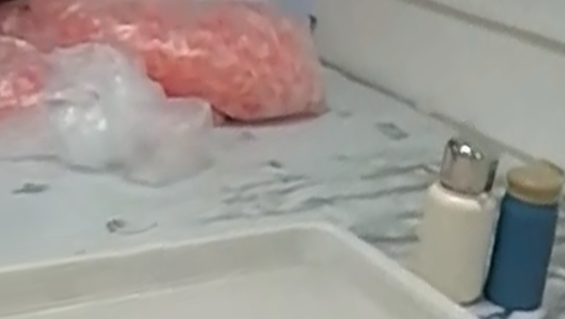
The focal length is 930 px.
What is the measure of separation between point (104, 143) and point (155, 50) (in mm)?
275

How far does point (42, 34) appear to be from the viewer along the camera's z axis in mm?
1629

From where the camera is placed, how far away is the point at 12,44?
4.501ft

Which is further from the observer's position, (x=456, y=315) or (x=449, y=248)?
(x=449, y=248)

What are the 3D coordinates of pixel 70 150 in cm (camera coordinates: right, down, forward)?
(-28.6, -1.2, 127.3)

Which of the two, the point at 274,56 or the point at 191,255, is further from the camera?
the point at 274,56

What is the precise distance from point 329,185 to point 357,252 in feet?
1.179

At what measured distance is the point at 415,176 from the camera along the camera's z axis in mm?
1463

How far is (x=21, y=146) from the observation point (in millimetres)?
1282

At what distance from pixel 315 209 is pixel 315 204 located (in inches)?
0.44

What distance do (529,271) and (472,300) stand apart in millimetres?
75

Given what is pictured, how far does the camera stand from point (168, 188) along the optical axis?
1.237 meters

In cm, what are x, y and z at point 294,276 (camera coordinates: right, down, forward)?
(1.4, 12.5, 100.3)

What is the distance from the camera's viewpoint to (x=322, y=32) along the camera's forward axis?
1955mm

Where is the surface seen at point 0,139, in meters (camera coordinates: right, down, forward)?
(-0.385, -0.028, 1.295)

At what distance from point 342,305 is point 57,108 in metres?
0.557

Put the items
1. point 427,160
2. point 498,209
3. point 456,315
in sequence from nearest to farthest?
point 456,315
point 498,209
point 427,160

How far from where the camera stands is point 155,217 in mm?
1187

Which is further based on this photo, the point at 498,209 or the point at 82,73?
the point at 82,73

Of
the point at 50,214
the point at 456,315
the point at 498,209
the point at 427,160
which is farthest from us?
the point at 427,160

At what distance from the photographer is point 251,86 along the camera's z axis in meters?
1.611

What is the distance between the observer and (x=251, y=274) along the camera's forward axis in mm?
997

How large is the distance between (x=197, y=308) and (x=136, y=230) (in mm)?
244
